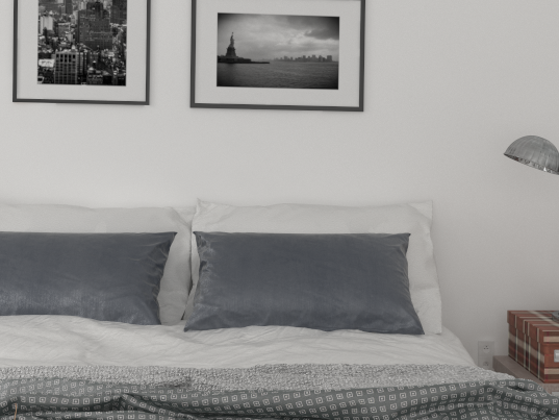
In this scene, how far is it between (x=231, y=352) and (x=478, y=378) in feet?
2.62

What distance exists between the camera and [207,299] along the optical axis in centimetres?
321

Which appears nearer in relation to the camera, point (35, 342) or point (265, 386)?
point (265, 386)

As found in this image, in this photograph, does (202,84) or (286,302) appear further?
(202,84)

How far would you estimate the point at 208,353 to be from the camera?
9.37 feet

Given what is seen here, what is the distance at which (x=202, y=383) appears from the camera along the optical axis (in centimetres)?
226

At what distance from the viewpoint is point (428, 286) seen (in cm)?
353

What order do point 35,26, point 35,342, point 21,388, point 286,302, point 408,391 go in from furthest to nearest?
point 35,26 → point 286,302 → point 35,342 → point 21,388 → point 408,391

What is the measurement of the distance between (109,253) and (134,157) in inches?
25.6

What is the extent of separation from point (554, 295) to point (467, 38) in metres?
1.16

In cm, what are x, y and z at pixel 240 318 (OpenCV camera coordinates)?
(-13, 37, 320)

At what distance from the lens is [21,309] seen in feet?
10.5

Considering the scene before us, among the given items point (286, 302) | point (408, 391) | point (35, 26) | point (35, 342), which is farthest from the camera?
point (35, 26)

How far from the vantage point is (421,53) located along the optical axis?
386 centimetres

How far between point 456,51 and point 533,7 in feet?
1.26

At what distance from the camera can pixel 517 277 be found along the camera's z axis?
3.90m

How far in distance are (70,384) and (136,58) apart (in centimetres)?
198

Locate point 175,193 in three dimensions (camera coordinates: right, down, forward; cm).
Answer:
(-43, -7, 387)

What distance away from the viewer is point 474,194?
12.7 ft

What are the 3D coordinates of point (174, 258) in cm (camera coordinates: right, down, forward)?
(-40, 19, 358)

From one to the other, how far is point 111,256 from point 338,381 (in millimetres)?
1287

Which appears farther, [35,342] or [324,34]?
[324,34]

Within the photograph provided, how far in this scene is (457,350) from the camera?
10.3ft
